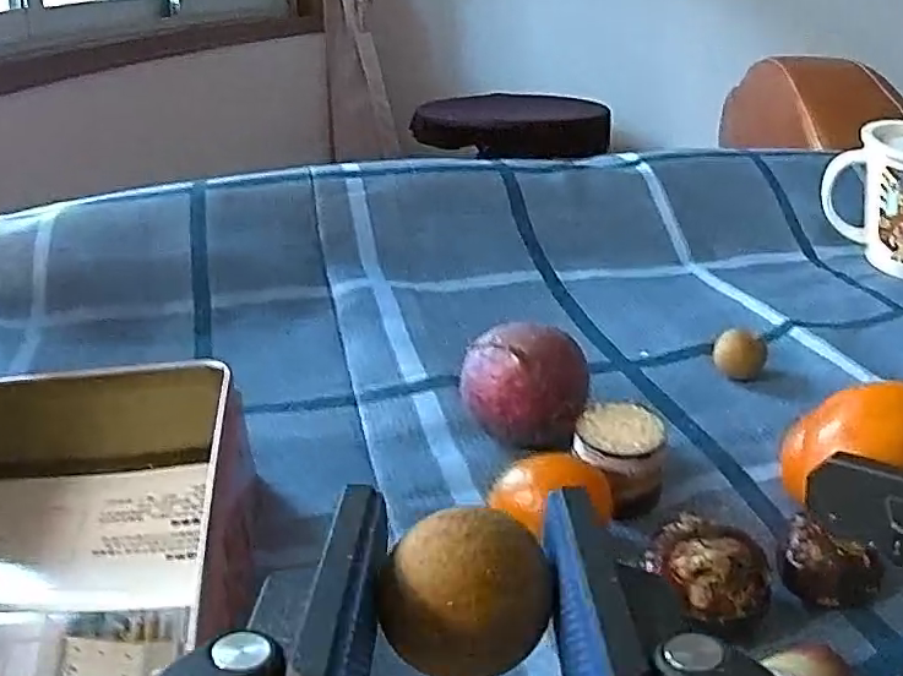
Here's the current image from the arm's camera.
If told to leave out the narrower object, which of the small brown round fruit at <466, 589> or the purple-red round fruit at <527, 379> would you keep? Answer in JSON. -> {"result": "the purple-red round fruit"}
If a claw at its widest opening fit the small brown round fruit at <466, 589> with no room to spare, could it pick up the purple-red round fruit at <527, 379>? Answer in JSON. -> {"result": "no"}
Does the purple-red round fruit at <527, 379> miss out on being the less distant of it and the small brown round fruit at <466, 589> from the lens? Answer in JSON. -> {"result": "yes"}
